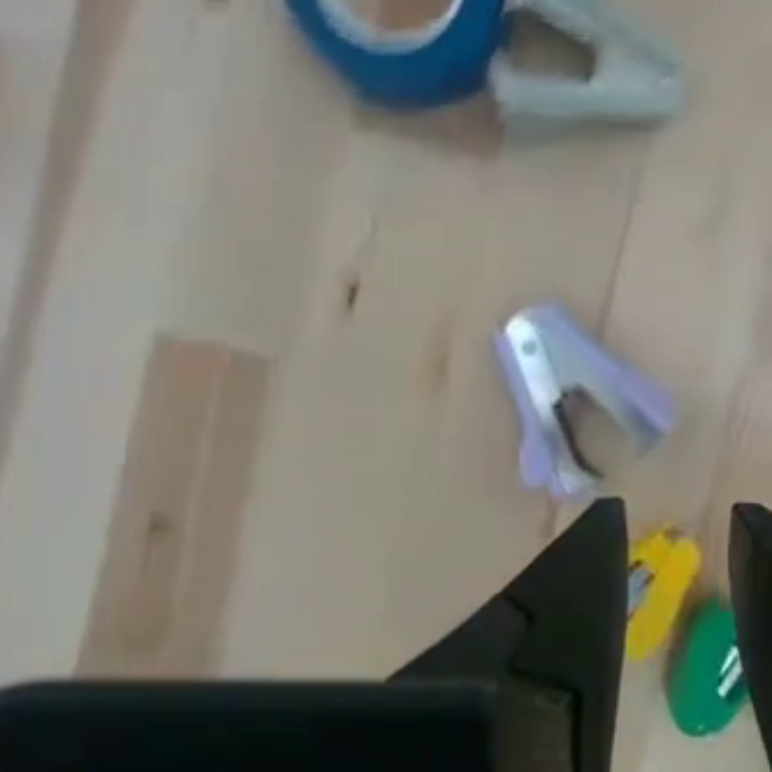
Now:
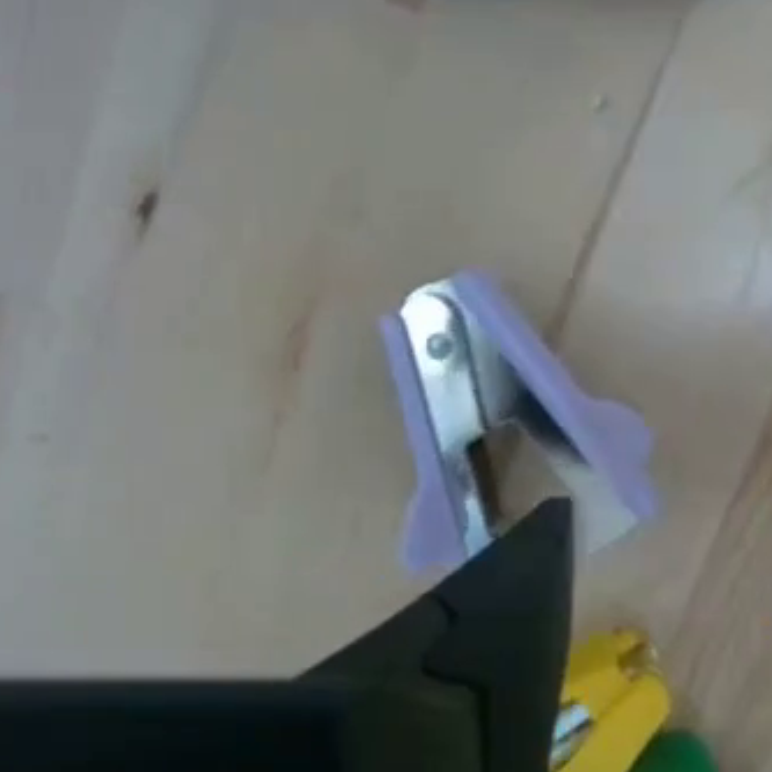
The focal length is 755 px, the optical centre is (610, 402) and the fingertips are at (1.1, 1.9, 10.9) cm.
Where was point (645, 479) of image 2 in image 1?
[668, 413]
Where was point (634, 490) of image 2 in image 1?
[661, 418]
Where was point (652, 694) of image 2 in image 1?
[688, 550]
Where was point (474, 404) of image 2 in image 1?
[554, 381]
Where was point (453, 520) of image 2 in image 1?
[549, 454]
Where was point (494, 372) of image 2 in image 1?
[563, 363]
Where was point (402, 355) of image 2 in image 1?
[508, 354]
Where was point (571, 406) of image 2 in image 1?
[615, 377]
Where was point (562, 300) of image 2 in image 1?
[600, 314]
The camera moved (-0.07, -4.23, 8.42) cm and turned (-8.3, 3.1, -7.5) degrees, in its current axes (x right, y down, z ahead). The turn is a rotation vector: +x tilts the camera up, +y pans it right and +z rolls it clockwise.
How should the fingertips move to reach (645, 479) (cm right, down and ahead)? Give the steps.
In image 1: (668, 413)
Lens distortion: small
Without the rotation = (668, 413) rotated by (8.3, -3.1, 7.5) degrees = (633, 308)
Parallax in y = 308 - 479 = -171 px
Pixels from centre = 308 - 402 = -94 px
Depth = (focal length · move down - pixels from centre · move ahead) / parallax = (755 · (-4.23) - (-94) · 8.42) / (-171) = (-3193.65 - (-791.48)) / (-171) = -2402.17 / (-171) = 14.0 cm
Right of the camera = (x - centre x) · depth / focal length = (645 - 610) · 14.0 / 755 = 0.6 cm
Down from the camera = (y - centre y) · depth / focal length = (479 - 402) · 14.0 / 755 = 1.4 cm
Offset = (right, down, depth) - fingertips = (0.6, 1.4, 14.0) - (1.1, 1.9, 10.9) = (-0.5, -0.5, 3.1) cm
Between the fingers? no
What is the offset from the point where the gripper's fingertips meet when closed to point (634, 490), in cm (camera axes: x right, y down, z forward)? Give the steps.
In image 1: (661, 418)
Lens distortion: small
Without the rotation = (661, 418) rotated by (8.3, -3.1, 7.5) degrees = (625, 312)
Parallax in y = 312 - 490 = -178 px
Pixels from centre = 312 - 402 = -90 px
Depth = (focal length · move down - pixels from centre · move ahead) / parallax = (755 · (-4.23) - (-90) · 8.42) / (-178) = (-3193.65 - (-757.8)) / (-178) = -2435.85 / (-178) = 13.7 cm
Right of the camera = (x - centre x) · depth / focal length = (634 - 610) · 13.7 / 755 = 0.4 cm
Down from the camera = (y - centre y) · depth / focal length = (490 - 402) · 13.7 / 755 = 1.6 cm
Offset = (right, down, depth) - fingertips = (0.4, 1.6, 13.7) - (1.1, 1.9, 10.9) = (-0.7, -0.3, 2.8) cm
Between the fingers? no
